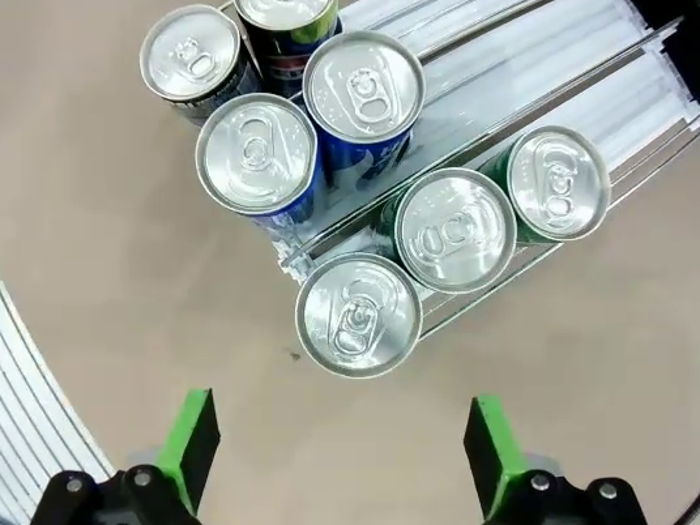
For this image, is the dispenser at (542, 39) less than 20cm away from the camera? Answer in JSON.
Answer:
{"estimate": false}
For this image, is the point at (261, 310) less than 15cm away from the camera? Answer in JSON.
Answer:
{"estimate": false}
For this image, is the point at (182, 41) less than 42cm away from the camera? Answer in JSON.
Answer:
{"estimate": true}
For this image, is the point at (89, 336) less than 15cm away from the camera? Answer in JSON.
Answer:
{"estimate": false}
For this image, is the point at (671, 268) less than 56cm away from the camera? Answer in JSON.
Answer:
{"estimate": true}
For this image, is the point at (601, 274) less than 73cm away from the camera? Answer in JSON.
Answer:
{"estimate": true}
